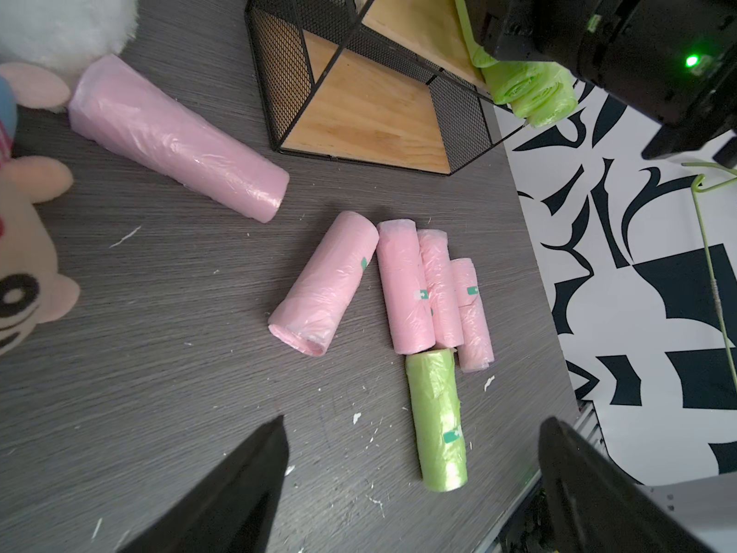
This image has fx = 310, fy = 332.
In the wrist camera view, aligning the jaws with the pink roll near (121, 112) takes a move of 191 millimeters left and 81 millimeters up.
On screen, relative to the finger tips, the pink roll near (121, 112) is higher.
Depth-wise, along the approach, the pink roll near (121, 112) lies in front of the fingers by 164 millimeters.
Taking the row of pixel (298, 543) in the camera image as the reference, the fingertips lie above it.
